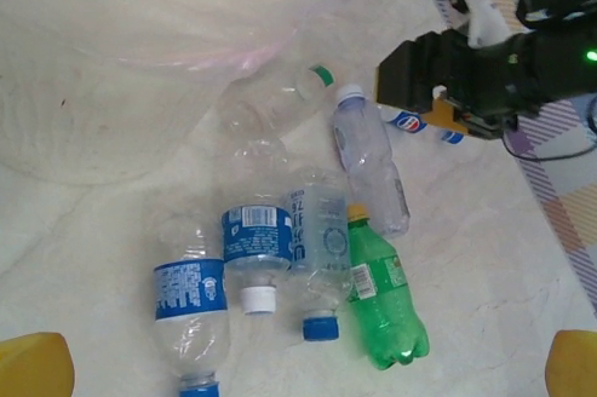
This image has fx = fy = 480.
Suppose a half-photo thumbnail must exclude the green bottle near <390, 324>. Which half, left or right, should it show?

left

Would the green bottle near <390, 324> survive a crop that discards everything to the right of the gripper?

no

